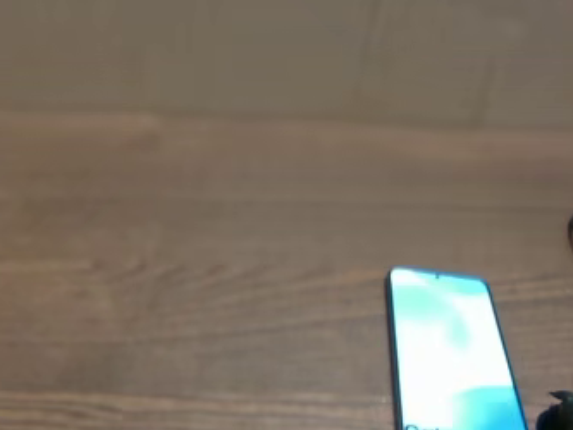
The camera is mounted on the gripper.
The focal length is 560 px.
Question: Give me the depth of point (431, 205). A rough figure will do.
Answer: 53 centimeters.

Question: Work out how far point (203, 105) is from the camera's viewpoint. A rough figure will do.
Answer: 63 centimeters.

Question: Give the depth of point (369, 282) relative to the camera. A rough figure will do.
Answer: 44 centimeters.

Question: Camera-to-point (553, 43) range? A rough figure will do.
Answer: 63 centimeters.

Question: distance point (422, 36) and point (238, 406)
A rough figure will do.
Answer: 45 centimeters.

Question: Can you tell how far point (572, 350) is from the camera? A rough figure will do.
Answer: 40 centimeters.

Question: Any idea how far point (553, 43) is from point (431, 205)? A rough figure will do.
Answer: 25 centimeters.

Question: I'd like the distance from the camera to point (422, 36). A rough figure will do.
Answer: 61 centimeters.

